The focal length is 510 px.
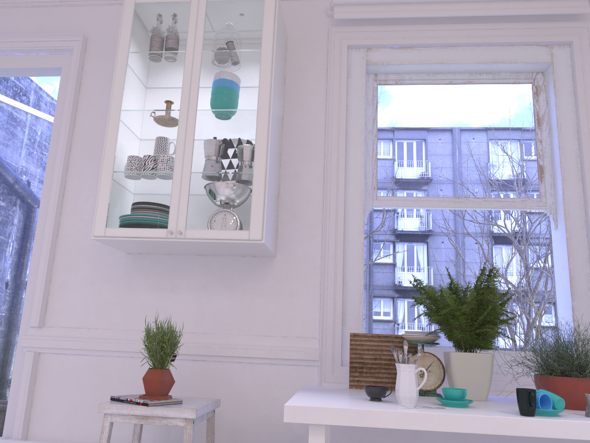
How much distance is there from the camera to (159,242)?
7.93 feet

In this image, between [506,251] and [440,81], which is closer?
[440,81]

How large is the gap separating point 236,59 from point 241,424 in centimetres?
180

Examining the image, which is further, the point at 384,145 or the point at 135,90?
the point at 384,145

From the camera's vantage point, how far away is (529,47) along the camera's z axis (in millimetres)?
2864

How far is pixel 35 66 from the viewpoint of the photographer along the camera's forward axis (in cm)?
316

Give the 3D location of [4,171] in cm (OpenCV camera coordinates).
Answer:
(-207, -36, 365)

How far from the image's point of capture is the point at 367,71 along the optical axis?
300cm

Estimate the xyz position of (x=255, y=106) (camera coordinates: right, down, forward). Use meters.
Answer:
(-0.19, -0.55, 2.47)

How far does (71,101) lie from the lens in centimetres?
300

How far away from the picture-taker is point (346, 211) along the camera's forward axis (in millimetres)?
2746

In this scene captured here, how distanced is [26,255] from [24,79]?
63.6 inches

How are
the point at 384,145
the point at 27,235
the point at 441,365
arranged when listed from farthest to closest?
the point at 27,235
the point at 384,145
the point at 441,365

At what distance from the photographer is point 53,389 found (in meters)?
2.64

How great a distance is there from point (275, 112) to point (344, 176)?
0.52 meters

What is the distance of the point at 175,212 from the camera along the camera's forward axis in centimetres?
238

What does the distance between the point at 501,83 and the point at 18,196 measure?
11.0 ft

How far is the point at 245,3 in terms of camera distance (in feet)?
8.55

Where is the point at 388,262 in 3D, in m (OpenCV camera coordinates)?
(1.08, 0.48, 5.95)

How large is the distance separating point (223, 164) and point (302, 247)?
618 mm

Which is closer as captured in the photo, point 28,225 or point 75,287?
point 75,287

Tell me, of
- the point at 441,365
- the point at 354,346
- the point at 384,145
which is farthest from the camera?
the point at 384,145

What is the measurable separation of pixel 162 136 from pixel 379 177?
1206 millimetres
